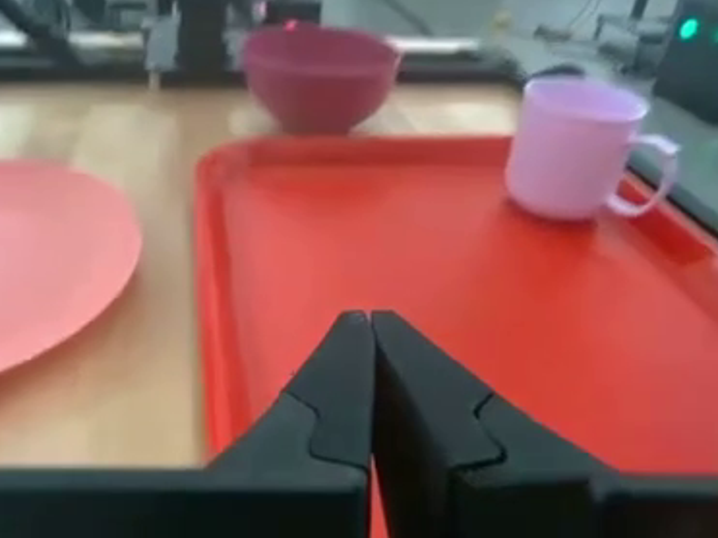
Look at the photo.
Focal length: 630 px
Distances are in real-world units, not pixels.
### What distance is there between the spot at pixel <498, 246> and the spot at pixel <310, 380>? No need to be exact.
40 cm

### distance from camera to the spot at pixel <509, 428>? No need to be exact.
7 cm

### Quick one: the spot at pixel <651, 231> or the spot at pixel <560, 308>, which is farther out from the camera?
the spot at pixel <651, 231>

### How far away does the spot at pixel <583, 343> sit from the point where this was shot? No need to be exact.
39 cm

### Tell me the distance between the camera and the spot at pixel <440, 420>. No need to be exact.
7 cm

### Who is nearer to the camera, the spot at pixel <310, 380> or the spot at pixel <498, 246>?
the spot at pixel <310, 380>

